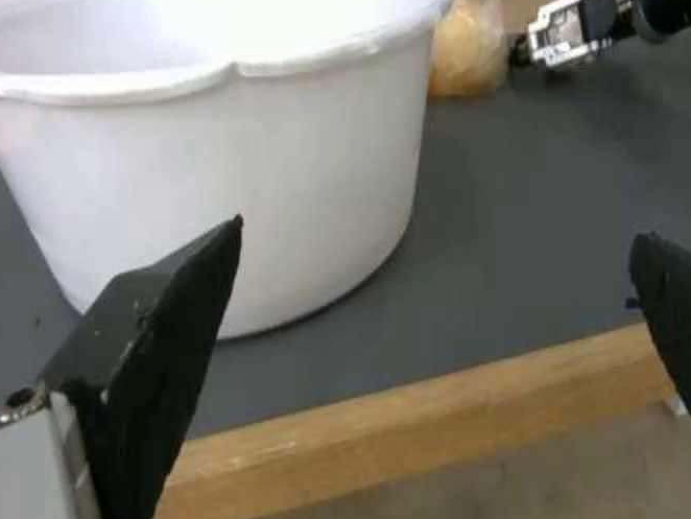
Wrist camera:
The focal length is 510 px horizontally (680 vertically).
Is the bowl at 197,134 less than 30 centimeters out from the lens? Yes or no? yes
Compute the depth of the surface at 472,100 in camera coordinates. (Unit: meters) 0.399 meters
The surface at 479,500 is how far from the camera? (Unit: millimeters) 1107 millimeters
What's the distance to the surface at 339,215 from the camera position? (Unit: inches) 8.2 inches
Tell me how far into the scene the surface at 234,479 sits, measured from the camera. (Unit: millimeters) 189 millimeters
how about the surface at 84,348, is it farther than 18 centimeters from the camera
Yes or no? no
